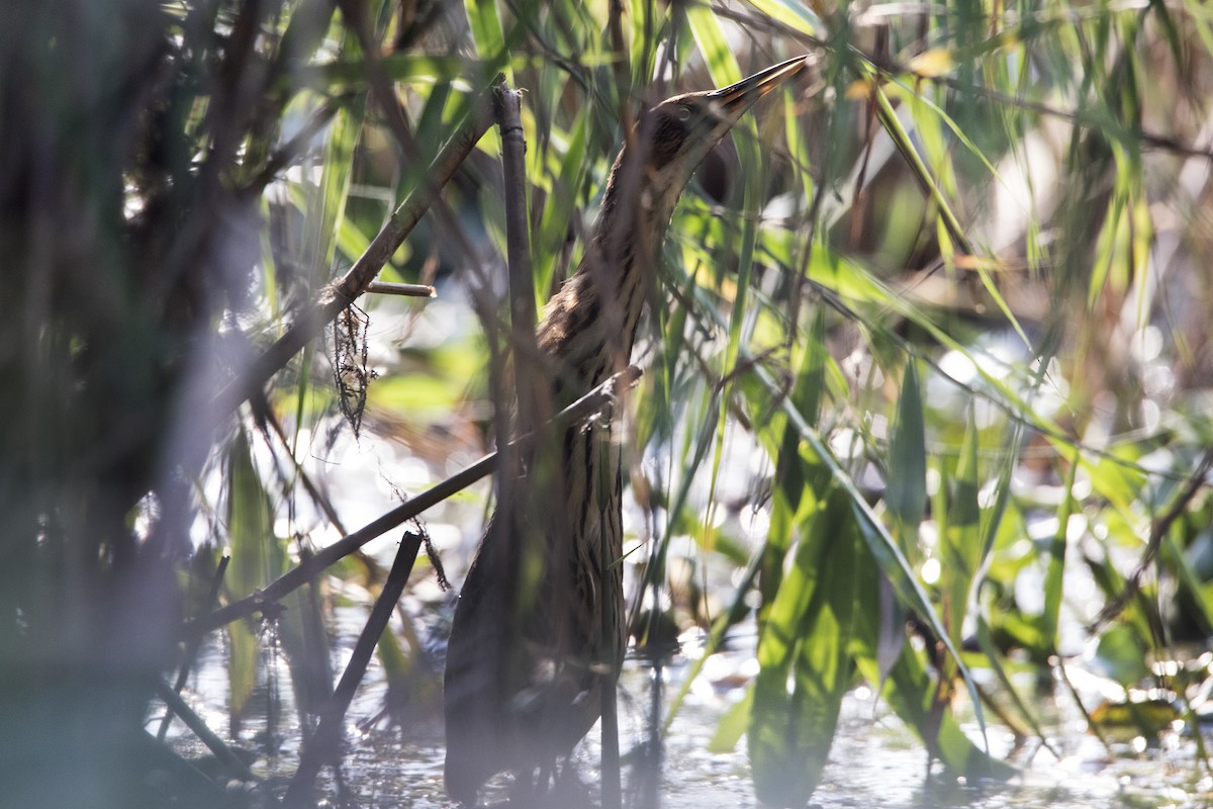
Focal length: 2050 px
the thin twig at (x=406, y=511) measured width = 0.7 cm
the out-of-focus green leaf at (x=247, y=564) measured width = 2.6 cm
lens-to-thin twig at (x=406, y=511) distance = 92.8 cm
